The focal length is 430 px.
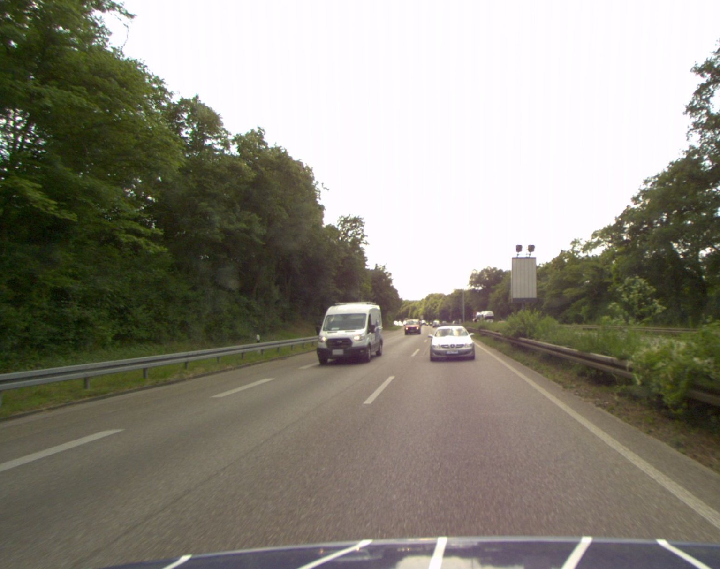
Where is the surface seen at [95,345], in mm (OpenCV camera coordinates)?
(-9011, 2273, 17135)

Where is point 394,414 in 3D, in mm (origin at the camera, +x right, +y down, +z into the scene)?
(685, 2373, 7602)

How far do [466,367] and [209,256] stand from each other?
1597 centimetres

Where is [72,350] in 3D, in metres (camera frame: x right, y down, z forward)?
(-9.02, 2.24, 15.85)

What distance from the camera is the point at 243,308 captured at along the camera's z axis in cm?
2839

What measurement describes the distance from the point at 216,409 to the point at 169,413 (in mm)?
912

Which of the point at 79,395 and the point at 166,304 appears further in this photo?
the point at 166,304

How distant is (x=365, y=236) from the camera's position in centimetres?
4955

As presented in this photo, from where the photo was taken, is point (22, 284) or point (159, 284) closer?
point (22, 284)

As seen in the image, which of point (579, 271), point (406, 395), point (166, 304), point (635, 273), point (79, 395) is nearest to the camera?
point (406, 395)

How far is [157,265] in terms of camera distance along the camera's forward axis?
67.7ft

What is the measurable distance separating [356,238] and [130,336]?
32.8 meters

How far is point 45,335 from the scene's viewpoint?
14.7m

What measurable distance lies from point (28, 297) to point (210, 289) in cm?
1076

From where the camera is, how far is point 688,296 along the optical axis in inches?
1244

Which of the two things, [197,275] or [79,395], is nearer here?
[79,395]

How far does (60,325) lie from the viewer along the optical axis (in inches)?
607

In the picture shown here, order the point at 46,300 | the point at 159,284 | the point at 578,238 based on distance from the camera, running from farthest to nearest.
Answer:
the point at 578,238 → the point at 159,284 → the point at 46,300

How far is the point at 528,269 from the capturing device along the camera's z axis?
68.0ft

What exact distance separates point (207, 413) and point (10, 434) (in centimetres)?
303

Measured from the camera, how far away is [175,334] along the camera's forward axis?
2092 centimetres

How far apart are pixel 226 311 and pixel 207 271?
2.72 m

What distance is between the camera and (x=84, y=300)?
16.8 meters
